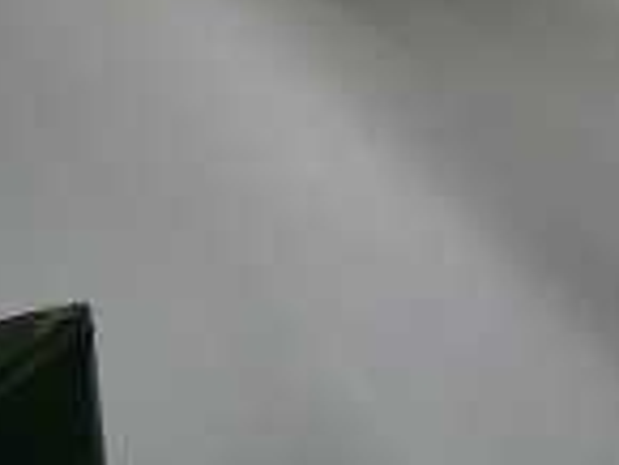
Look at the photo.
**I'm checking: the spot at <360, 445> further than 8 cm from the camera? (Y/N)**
Y

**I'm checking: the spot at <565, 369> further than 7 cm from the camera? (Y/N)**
Y

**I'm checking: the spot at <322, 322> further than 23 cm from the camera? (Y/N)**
N

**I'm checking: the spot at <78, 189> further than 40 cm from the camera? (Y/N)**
N

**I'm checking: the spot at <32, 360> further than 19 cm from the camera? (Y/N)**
N

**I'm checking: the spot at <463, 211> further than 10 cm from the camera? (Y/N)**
Y

